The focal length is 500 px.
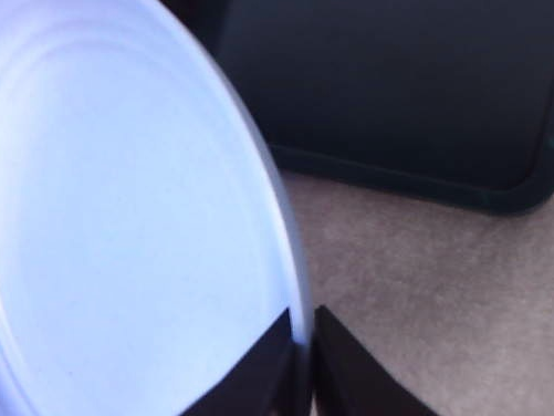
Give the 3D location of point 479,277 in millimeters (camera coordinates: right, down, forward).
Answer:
(100, 34, 242)

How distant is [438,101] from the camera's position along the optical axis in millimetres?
267

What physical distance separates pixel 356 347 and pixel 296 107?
0.223 metres

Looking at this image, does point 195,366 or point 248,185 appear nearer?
point 248,185

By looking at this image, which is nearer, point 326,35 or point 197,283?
point 197,283

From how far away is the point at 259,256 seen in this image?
123 mm

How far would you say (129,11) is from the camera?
0.127 m

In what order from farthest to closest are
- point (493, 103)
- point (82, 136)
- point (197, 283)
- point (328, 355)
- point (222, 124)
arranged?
point (493, 103) → point (82, 136) → point (197, 283) → point (222, 124) → point (328, 355)

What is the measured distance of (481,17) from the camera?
0.877 feet

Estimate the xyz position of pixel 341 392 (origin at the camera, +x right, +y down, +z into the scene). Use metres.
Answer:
(0.010, 0.030, 0.080)

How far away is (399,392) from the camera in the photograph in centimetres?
8.0

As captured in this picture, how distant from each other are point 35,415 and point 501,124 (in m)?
0.246

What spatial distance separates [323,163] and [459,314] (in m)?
0.108

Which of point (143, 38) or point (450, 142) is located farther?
point (450, 142)

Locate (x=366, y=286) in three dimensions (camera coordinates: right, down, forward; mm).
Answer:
(48, 42, 263)

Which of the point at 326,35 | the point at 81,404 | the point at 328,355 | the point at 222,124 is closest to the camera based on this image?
the point at 328,355

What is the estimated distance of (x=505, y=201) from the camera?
0.240m

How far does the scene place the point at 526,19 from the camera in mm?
257

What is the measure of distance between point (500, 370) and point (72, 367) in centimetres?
18.5

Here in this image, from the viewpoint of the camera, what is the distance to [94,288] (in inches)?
6.84

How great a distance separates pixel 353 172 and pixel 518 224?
0.088 m

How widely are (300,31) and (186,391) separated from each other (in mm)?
234

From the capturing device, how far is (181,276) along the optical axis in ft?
0.474
